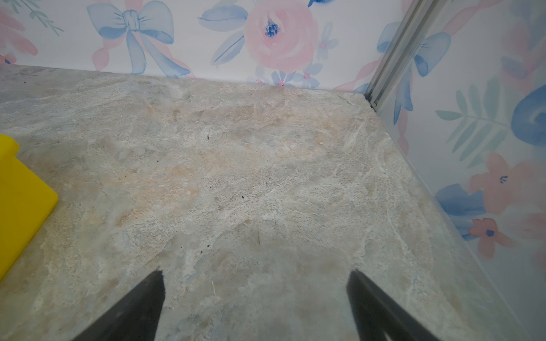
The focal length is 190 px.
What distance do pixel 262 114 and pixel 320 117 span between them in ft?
0.347

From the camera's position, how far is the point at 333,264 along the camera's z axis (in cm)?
20.1

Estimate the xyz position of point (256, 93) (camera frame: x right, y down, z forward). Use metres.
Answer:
(-0.035, -0.143, 0.383)

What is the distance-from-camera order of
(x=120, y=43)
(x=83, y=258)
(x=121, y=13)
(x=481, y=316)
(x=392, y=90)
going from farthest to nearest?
(x=392, y=90) → (x=120, y=43) → (x=121, y=13) → (x=481, y=316) → (x=83, y=258)

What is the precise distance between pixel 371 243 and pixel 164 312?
0.689 feet

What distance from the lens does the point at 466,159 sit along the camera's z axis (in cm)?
30.1

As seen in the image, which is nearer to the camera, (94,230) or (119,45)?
(94,230)

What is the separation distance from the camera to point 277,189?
246 mm

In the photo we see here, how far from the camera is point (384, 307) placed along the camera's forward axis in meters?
0.072

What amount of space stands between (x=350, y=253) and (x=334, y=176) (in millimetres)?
97

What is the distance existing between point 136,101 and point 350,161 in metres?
0.359

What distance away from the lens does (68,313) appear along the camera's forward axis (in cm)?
14.2

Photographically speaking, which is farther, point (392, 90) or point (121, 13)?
point (392, 90)

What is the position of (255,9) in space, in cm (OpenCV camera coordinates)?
(-3.1, -26.3, 33.8)

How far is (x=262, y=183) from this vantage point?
249mm

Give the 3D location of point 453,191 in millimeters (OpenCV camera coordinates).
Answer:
(273, 29, 317)

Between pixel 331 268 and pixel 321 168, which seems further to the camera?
pixel 321 168

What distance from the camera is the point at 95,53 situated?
344 mm

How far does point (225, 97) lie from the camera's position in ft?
1.171

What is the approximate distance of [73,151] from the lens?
0.233 m

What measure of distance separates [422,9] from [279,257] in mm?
448

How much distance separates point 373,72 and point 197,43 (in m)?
0.373

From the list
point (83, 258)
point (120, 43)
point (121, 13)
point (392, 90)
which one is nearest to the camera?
point (83, 258)
